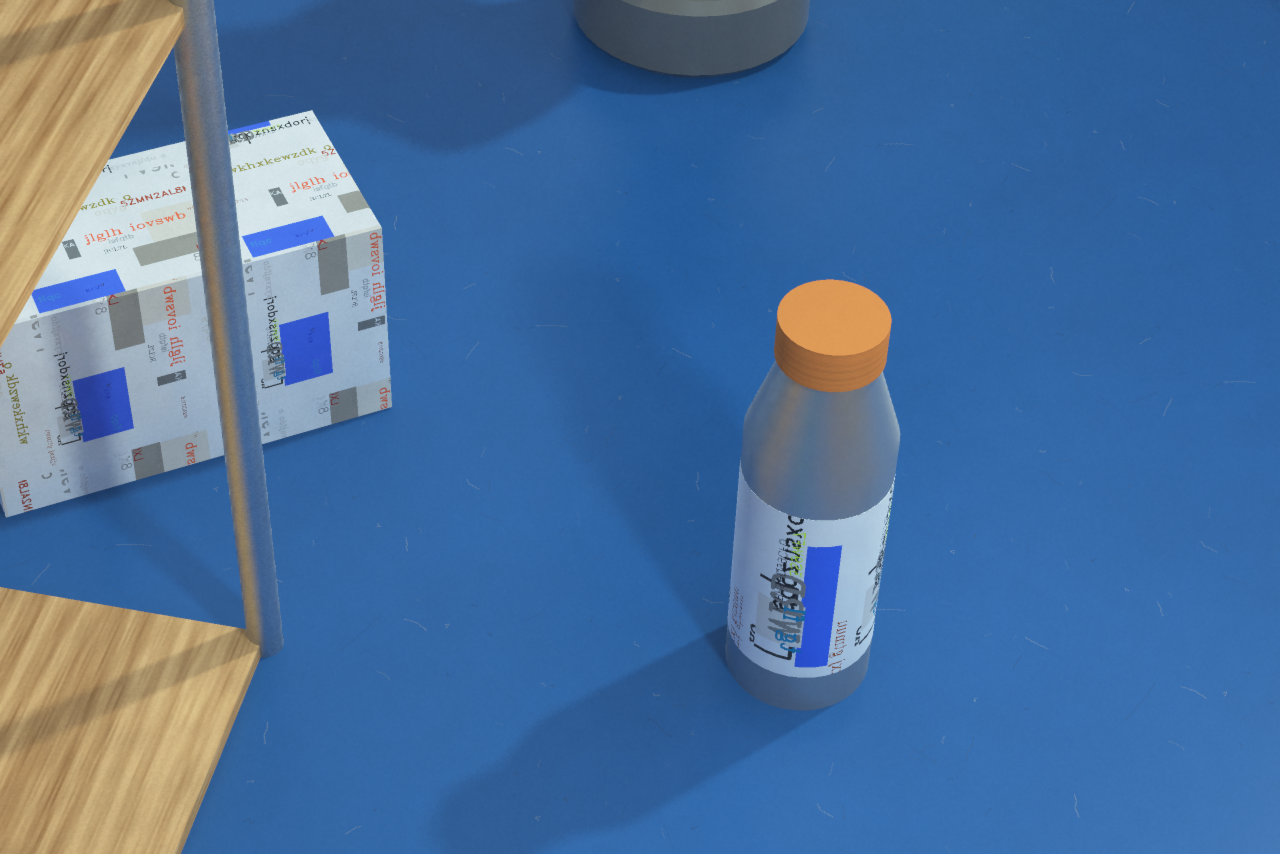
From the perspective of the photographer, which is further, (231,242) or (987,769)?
(987,769)

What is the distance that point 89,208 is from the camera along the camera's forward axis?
0.763 meters

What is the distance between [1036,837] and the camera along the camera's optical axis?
69.7 centimetres

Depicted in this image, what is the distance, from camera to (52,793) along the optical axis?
69.2 centimetres

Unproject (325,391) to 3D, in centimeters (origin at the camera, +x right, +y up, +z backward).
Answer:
(-10.1, 1.1, -79.7)

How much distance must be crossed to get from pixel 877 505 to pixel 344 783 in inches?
6.74

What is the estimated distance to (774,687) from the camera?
2.372 ft

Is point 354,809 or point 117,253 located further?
point 117,253

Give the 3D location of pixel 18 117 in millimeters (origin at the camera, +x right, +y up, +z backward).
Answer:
(-137, 68, -544)

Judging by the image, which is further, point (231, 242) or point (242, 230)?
point (242, 230)

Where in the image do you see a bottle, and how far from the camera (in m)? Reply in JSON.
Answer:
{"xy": [814, 501], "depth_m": 0.667}

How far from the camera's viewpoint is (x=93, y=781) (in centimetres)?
69.6

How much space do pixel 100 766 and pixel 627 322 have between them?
24.8 centimetres

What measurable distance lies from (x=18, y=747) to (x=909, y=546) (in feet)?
0.907

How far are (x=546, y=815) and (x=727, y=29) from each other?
0.355m

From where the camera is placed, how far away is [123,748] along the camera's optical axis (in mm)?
704

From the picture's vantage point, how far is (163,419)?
2.542 ft

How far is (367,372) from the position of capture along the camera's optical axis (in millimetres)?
799
